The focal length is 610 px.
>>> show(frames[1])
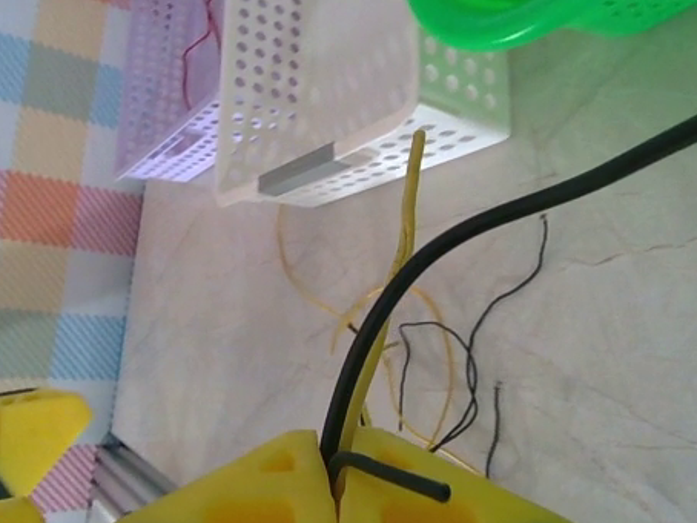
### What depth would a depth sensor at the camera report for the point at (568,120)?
I'd say 0.308m.

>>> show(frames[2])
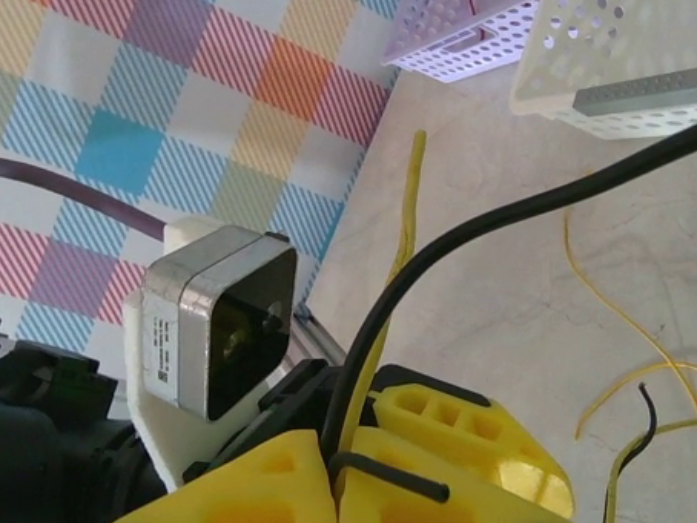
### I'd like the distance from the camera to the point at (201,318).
I'd estimate 0.150m.

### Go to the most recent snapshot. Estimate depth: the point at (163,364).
Estimated at 0.164m.

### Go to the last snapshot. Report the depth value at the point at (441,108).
Maybe 0.662m.

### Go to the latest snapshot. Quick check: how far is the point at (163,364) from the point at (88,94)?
I'd say 0.661m.

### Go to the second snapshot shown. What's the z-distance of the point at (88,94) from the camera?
Somewhere near 0.720m.

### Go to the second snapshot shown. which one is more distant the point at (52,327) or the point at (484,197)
I think the point at (52,327).

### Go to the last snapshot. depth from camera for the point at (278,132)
Its depth is about 0.814m.

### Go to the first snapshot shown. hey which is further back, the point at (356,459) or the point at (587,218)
The point at (587,218) is the farther one.

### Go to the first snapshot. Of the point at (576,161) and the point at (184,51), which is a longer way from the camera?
The point at (184,51) is further.

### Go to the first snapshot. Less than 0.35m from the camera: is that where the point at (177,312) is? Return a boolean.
False

